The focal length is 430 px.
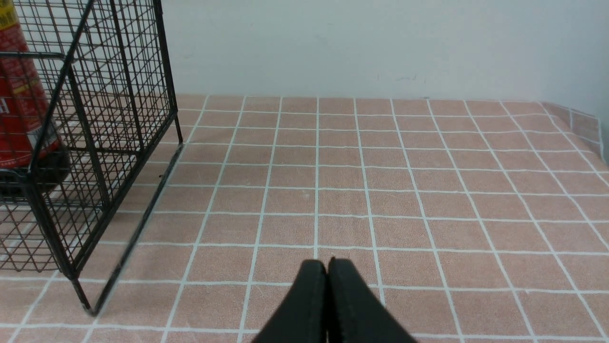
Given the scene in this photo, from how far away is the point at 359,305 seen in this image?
3.40 inches

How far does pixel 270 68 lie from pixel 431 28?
0.20 metres

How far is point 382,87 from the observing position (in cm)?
55.5

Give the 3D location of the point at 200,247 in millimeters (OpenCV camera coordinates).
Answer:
(-88, 53, 334)

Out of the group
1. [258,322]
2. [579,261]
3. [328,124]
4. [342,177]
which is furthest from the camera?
[328,124]

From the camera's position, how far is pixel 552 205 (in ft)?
1.25

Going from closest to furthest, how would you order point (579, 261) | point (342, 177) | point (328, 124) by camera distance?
point (579, 261), point (342, 177), point (328, 124)

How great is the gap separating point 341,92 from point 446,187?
218 millimetres

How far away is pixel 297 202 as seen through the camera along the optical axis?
0.38 meters

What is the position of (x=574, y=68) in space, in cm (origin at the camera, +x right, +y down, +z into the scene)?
(31.5, -13.4, 52.4)

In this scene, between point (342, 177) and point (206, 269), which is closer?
point (206, 269)

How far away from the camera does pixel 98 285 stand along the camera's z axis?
0.30 meters

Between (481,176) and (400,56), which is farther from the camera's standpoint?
(400,56)

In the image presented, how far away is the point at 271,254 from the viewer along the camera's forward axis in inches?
12.97

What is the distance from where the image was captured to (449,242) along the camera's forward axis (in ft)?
1.12

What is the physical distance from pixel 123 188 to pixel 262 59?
0.27 metres

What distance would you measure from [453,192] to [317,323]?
0.34 meters

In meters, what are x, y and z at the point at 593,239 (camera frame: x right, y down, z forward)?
(0.224, 0.048, 0.348)

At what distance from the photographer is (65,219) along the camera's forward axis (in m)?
0.36

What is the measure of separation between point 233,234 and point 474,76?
0.37 m

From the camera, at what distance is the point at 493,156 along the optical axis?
1.476ft

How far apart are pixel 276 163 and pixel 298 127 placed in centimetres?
7.9
